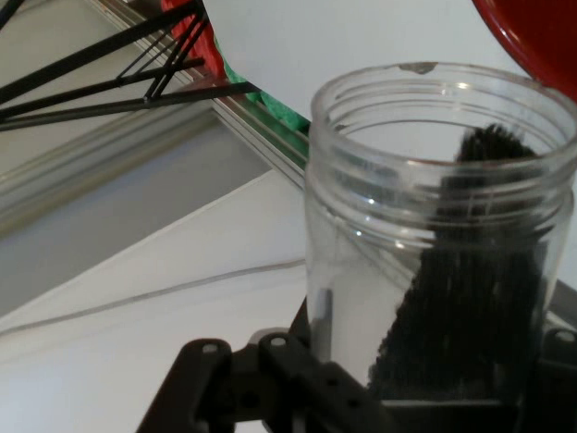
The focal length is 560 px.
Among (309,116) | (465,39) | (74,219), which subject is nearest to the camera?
(465,39)

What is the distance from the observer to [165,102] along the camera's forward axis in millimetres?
787

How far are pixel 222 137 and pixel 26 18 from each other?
164.8 centimetres

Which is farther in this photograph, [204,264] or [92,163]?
[92,163]

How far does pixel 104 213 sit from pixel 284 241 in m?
0.36

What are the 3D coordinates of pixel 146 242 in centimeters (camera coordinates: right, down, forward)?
(-22.4, 4.2, 88.4)

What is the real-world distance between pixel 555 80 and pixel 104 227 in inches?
33.31

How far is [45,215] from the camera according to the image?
3.329ft

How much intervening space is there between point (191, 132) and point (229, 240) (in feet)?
1.18

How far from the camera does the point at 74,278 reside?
85.9 centimetres

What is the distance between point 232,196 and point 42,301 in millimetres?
323

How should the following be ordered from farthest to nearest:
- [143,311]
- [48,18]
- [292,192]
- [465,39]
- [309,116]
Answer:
1. [48,18]
2. [292,192]
3. [143,311]
4. [309,116]
5. [465,39]

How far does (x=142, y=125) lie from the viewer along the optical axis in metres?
1.08

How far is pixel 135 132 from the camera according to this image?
1.08 metres

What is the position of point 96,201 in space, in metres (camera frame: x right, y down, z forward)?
(-0.345, -0.028, 1.014)

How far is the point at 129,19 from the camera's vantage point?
162.8cm

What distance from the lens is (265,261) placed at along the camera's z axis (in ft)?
2.54

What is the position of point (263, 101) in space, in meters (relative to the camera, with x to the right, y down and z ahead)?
(-0.044, -0.200, 0.972)

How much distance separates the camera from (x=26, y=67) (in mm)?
1839

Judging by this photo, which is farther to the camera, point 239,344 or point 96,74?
point 96,74

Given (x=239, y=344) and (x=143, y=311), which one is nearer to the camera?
(x=239, y=344)

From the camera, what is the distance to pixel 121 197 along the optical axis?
100.4 centimetres

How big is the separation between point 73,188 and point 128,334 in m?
0.40
